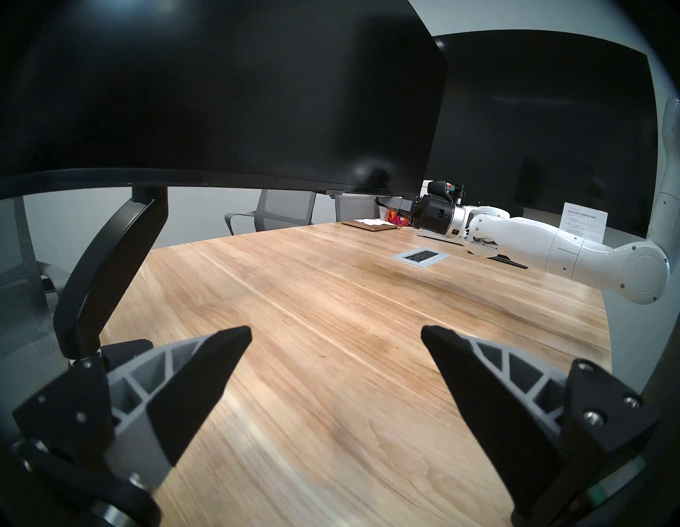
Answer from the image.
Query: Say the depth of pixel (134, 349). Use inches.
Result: 11.1
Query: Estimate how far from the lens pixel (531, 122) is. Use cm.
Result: 113.5
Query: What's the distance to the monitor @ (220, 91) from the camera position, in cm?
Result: 21.2
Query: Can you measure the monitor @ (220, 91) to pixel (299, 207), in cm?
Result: 154.4
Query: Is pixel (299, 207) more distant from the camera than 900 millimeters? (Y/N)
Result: Y
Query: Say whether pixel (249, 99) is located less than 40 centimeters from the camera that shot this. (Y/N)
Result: Y
